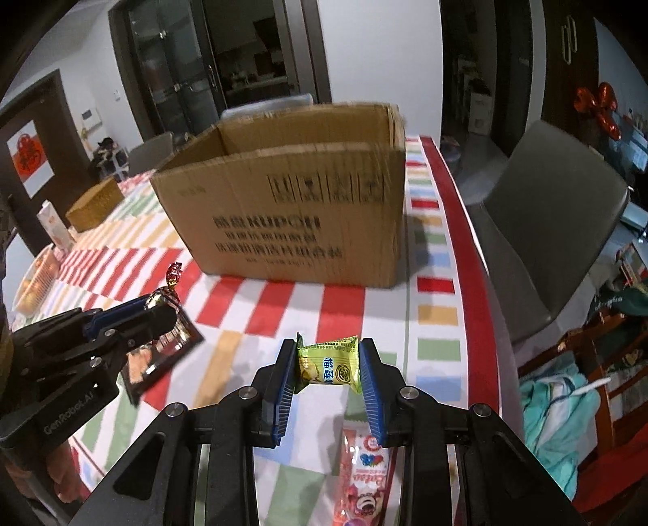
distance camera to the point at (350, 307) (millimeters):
244
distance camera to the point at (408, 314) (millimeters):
230
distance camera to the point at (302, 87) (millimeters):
1215
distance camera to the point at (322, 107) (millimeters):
239
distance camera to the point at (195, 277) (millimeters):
301
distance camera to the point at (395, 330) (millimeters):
222
